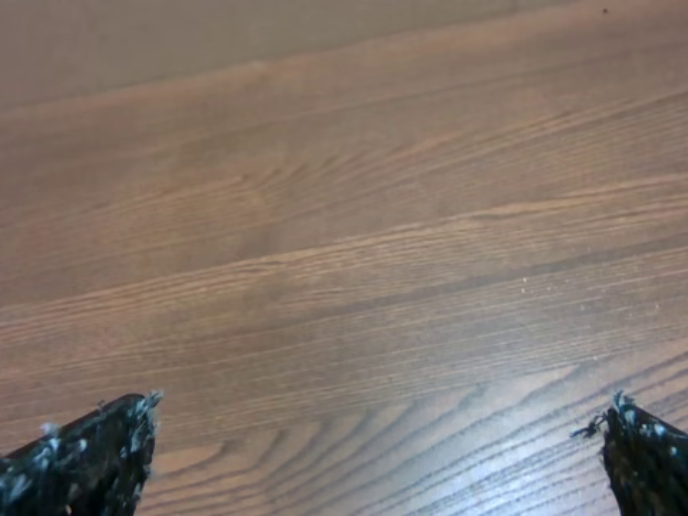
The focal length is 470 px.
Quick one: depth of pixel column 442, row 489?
283 mm
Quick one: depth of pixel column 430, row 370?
333 mm
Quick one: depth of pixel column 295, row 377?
349 mm
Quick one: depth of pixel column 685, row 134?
440 mm
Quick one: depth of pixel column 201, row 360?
373 mm
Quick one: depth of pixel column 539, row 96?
516 mm
